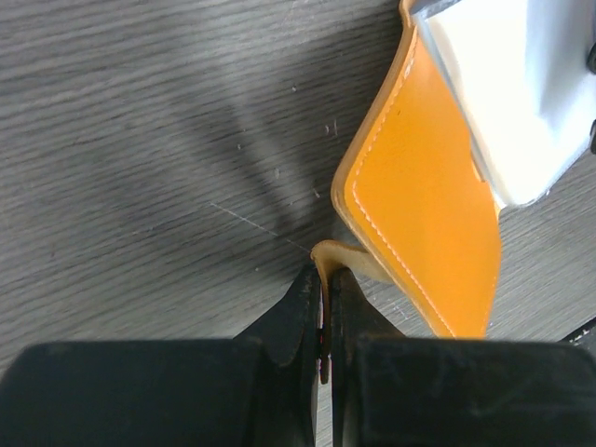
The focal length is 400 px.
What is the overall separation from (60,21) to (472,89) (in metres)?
0.12

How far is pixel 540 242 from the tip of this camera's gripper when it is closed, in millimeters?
132

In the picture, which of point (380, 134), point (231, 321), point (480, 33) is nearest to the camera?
point (380, 134)

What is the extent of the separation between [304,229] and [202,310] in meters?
0.04

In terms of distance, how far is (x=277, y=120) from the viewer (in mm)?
122

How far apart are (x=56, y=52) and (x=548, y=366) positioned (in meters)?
0.11

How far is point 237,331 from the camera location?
0.15 metres

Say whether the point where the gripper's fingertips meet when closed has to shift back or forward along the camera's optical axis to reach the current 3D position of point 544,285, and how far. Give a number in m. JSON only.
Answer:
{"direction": "forward", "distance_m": 0.073}

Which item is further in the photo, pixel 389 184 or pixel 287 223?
pixel 287 223

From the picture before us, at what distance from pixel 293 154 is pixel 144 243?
5.2 centimetres

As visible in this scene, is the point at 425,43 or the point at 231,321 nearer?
the point at 425,43

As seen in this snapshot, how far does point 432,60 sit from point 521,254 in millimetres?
129

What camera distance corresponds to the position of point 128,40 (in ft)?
0.33

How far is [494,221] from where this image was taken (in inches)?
5.99

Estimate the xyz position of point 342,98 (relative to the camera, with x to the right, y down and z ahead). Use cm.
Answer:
(1.4, -4.0, 12.7)

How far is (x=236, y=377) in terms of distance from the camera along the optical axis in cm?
3.3

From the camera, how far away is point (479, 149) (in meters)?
0.14

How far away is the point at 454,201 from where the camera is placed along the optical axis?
131mm

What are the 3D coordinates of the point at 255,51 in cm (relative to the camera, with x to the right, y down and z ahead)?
(-1.1, -4.7, 11.1)

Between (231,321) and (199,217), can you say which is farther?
(231,321)

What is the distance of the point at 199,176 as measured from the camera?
12.0 centimetres

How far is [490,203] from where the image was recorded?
15.0 centimetres

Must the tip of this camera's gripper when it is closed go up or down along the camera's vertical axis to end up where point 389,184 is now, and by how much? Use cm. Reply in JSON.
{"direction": "up", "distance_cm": 2.9}

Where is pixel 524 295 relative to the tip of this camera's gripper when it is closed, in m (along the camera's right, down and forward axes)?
(0.119, 0.022, 0.069)

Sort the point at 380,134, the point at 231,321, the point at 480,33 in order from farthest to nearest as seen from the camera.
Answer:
the point at 231,321, the point at 480,33, the point at 380,134

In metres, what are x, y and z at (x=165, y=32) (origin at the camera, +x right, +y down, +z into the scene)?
(-0.032, -0.047, 0.102)

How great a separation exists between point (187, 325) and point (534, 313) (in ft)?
0.66
